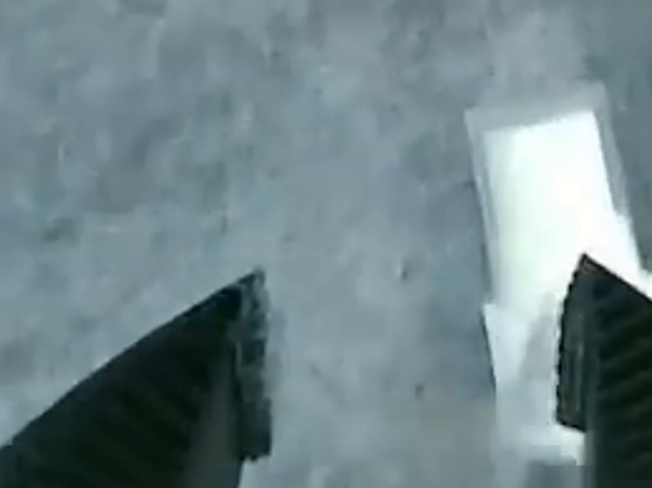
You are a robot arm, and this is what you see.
what is distance of the surface at (220, 61) to the camera
A) 4.3 centimeters
B) 27.2 centimeters
C) 14.7 centimeters
D) 7.9 centimeters

C)

what is distance of the surface at (383, 137) to the camera
A) 28.5 centimeters
B) 7.6 centimeters
C) 14.8 centimeters
D) 3.9 centimeters

C)

what is distance of the surface at (630, 275) to the camera
A) 13.5 centimeters
B) 28.0 centimeters

A)

what is distance of the surface at (615, 443) to the camera
A) 5.8 centimeters
B) 17.7 centimeters
C) 10.1 centimeters

C)

what is distance of the surface at (227, 152) to the camera
A) 15.0 centimeters
B) 7.4 centimeters

A)

what is distance of the surface at (497, 129) to the camera
A) 145.8 centimeters
B) 67.7 centimeters
C) 14.6 centimeters
D) 31.4 centimeters

C)

how about the surface at (625, 373), is it farther than 17 centimeters from the camera
A) Yes
B) No

B)

How far are the surface at (497, 129) and the surface at (220, 61) from each other?
A) 3.7 centimeters
B) 8.1 centimeters

A)

